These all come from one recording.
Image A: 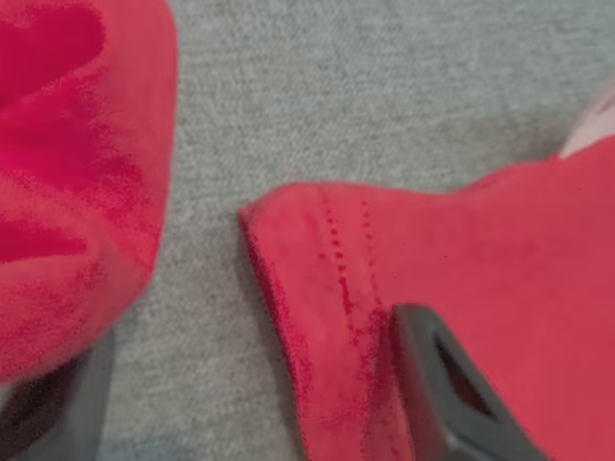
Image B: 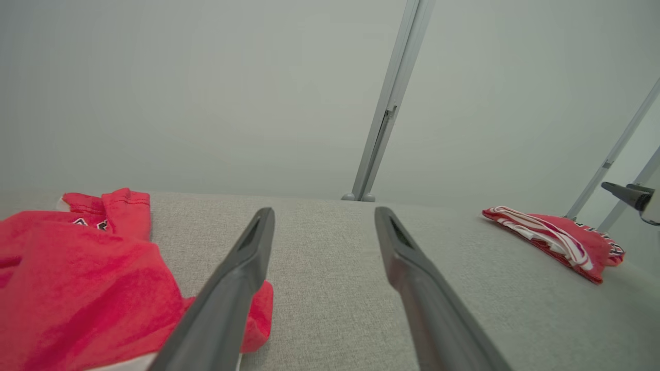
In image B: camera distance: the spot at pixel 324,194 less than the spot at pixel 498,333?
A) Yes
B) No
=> B
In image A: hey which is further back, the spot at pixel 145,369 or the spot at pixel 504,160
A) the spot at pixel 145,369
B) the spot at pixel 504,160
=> B
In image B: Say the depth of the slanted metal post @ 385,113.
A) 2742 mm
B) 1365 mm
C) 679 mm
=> C
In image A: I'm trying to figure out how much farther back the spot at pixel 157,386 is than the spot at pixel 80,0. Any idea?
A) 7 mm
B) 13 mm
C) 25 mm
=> C
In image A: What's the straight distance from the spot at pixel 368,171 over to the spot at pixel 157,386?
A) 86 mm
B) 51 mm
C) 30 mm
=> B
